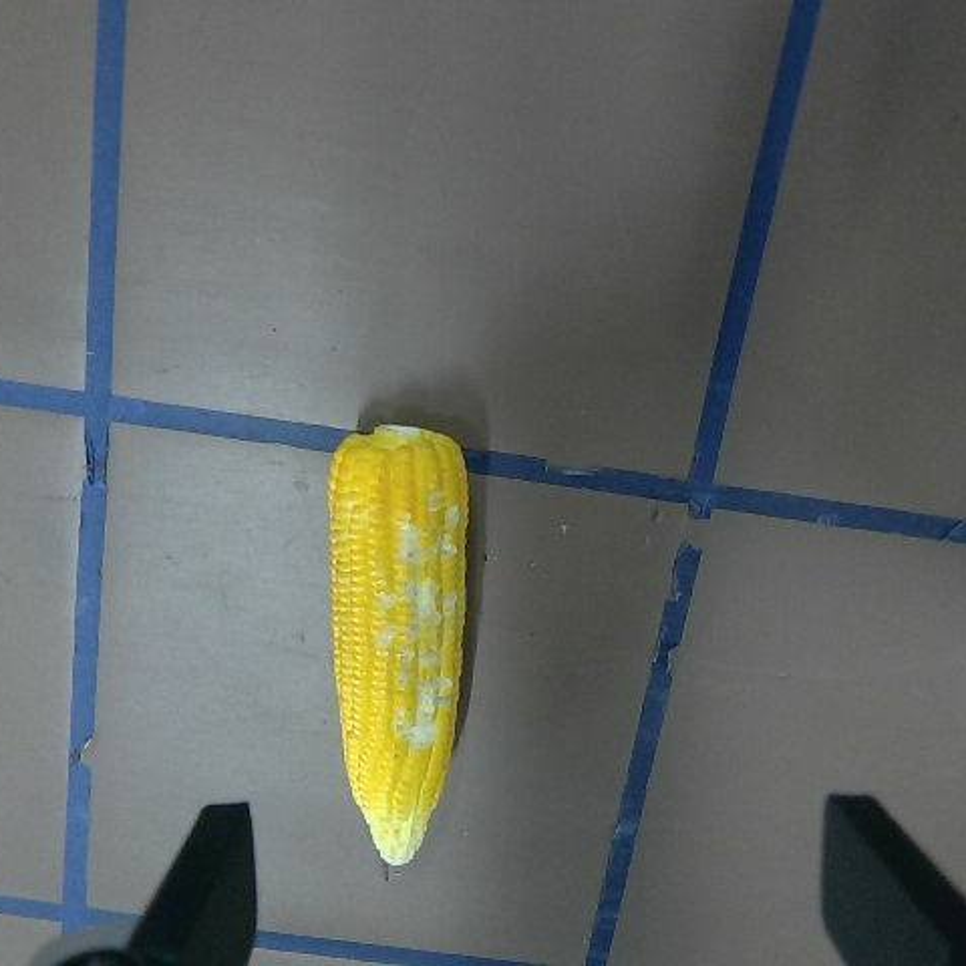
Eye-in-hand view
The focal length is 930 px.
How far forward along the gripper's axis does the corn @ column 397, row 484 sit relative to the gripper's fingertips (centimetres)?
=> roughly 17cm
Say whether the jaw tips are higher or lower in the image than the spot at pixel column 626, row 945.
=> higher
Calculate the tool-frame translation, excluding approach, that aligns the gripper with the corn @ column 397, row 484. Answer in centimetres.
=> left 3cm, then up 4cm
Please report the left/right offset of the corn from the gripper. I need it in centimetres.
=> left 3cm
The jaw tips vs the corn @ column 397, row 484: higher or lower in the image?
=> lower
